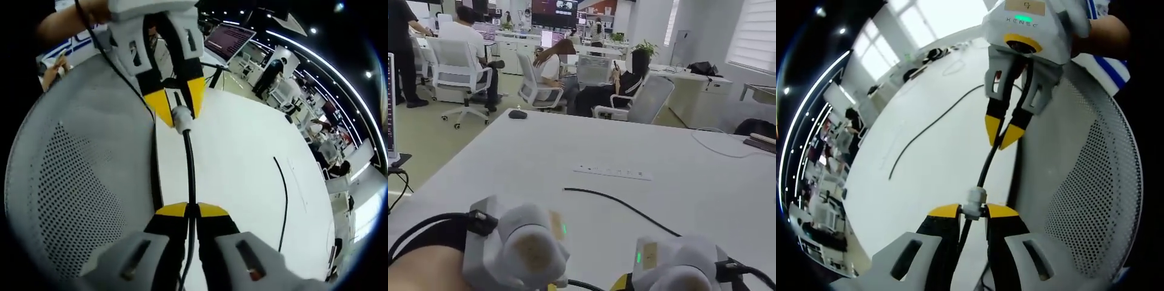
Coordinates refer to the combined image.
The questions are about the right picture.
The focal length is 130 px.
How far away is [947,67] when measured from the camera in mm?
868

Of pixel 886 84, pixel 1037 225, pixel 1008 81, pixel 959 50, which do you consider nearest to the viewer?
pixel 1008 81

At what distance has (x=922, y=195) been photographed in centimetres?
34.6

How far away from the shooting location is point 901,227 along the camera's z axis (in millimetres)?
307

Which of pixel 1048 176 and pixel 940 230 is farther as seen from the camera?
pixel 1048 176

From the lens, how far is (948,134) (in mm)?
436

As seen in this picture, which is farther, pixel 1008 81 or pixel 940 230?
pixel 1008 81

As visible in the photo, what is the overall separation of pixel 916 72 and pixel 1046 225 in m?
1.473

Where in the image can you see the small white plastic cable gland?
(974, 202)

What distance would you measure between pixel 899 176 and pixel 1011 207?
401 mm

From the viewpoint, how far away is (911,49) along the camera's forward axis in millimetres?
1827

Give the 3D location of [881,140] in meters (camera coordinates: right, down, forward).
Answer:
(-0.545, -0.040, 0.636)

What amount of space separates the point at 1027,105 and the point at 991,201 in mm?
226

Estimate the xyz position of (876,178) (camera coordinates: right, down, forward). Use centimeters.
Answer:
(-45.4, 14.7, 47.6)

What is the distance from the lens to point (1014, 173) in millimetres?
293

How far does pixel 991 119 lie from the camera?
0.502 ft

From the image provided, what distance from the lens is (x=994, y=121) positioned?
0.501ft

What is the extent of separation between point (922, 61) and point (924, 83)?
0.730 metres
